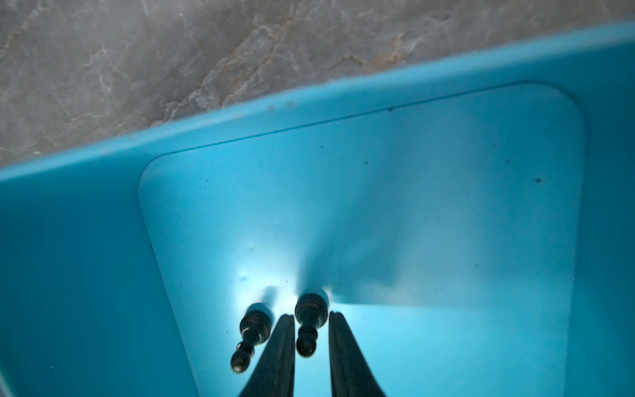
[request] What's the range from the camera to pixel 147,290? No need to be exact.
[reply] 11 centimeters
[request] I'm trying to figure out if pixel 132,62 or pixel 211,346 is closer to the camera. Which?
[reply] pixel 132,62
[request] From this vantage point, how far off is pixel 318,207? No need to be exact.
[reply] 9 centimeters
